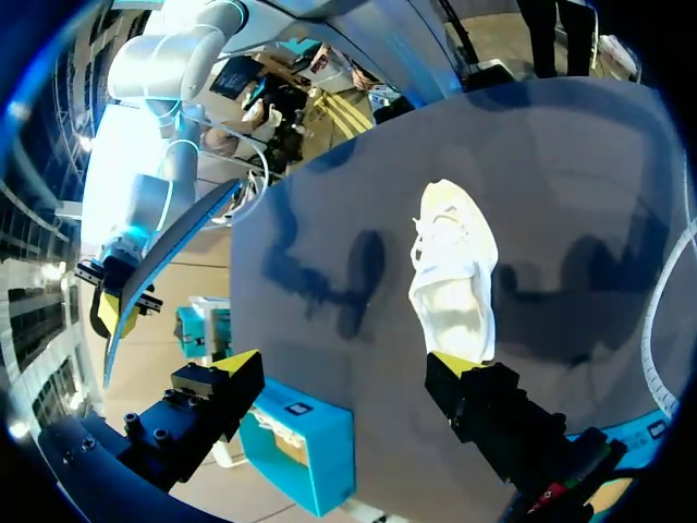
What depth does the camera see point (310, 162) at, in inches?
23.7 in

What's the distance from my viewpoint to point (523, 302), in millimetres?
262 mm

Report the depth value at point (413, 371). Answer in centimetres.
36.8 cm

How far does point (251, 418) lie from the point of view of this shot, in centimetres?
58.9 cm

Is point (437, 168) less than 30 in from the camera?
yep

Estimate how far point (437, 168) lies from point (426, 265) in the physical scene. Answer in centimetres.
23.2 cm

